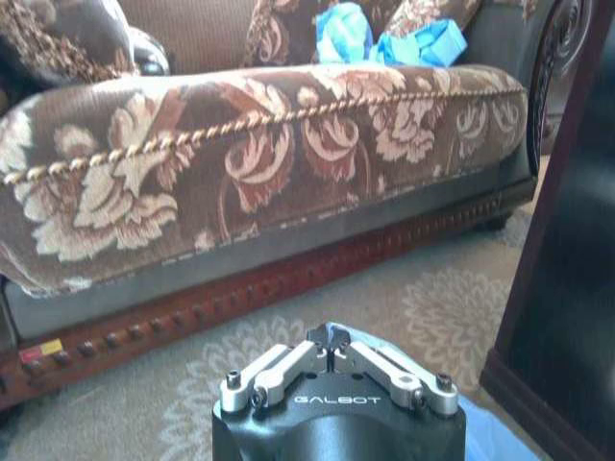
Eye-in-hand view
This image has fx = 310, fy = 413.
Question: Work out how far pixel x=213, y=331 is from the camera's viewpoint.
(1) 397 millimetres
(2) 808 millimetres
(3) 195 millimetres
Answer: 2

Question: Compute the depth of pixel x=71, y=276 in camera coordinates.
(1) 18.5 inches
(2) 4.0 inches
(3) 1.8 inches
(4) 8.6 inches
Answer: 1

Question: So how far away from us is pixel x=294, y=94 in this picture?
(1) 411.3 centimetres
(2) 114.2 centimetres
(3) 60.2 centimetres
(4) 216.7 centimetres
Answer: 3

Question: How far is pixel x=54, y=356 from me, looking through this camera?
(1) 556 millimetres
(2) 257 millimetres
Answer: 1

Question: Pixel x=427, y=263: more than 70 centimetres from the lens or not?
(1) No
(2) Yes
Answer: 2

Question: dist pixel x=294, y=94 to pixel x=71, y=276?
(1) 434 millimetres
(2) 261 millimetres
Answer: 1

